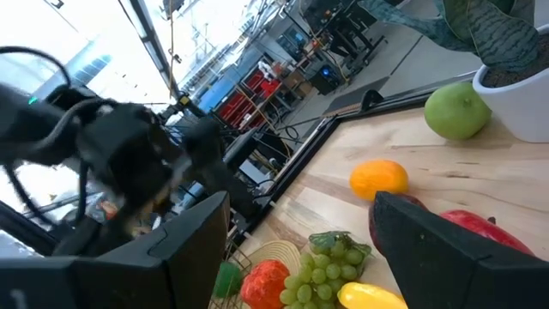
If this photo were mirrored left to right, would the green apple end up on the right half? -> no
Suppose someone pokes the orange-yellow fruit at (380, 175) so it slides right in the picture; does it go away from the centre or toward the centre of the frame? -> away from the centre
